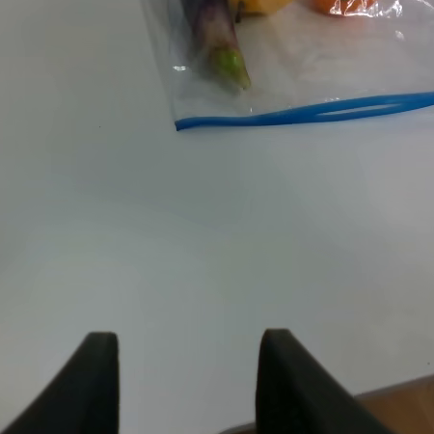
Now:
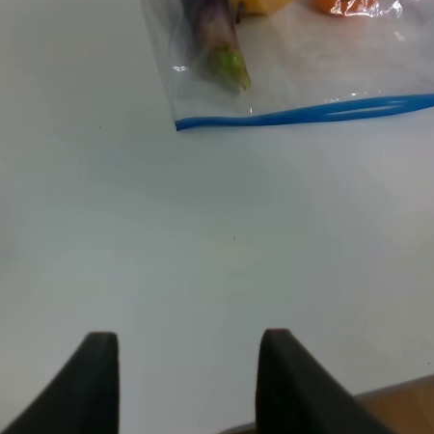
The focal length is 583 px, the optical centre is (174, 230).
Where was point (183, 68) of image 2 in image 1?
[183, 68]
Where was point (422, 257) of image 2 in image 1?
[422, 258]
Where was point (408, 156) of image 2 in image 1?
[408, 156]
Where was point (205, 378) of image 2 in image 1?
[205, 378]
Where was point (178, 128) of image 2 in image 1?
[178, 128]
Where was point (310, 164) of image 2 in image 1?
[309, 164]
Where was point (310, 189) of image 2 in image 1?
[309, 189]
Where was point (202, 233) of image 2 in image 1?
[201, 234]
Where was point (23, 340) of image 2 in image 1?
[23, 341]
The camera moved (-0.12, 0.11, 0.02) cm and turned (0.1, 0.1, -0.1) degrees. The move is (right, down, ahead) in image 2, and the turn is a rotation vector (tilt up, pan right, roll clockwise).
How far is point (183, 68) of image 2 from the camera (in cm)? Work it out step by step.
Same point in image 1: (183, 68)
Lens distortion: small
Without the rotation = (183, 68) rotated by (-0.1, -0.1, 0.1) degrees = (182, 69)
Disparity in x = 182 − 183 = -1 px, too small to triangulate
Depth by eye ≈ 47.7 cm
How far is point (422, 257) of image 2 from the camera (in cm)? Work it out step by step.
Same point in image 1: (422, 258)
Lens distortion: small
Without the rotation = (422, 258) rotated by (-0.1, -0.1, 0.1) degrees = (421, 259)
Disparity in y = 259 − 257 = 2 px, too small to triangulate
Depth by eye ≈ 39.4 cm
